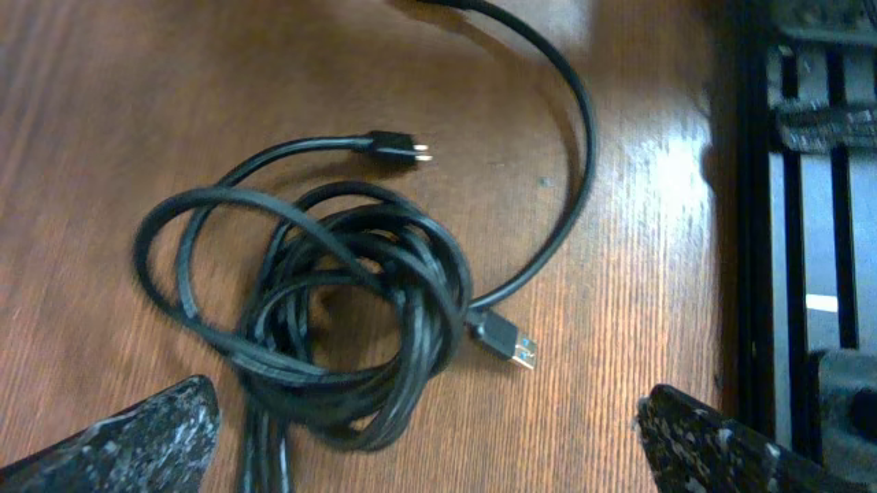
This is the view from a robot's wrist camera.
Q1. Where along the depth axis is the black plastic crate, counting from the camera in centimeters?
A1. 18 centimetres

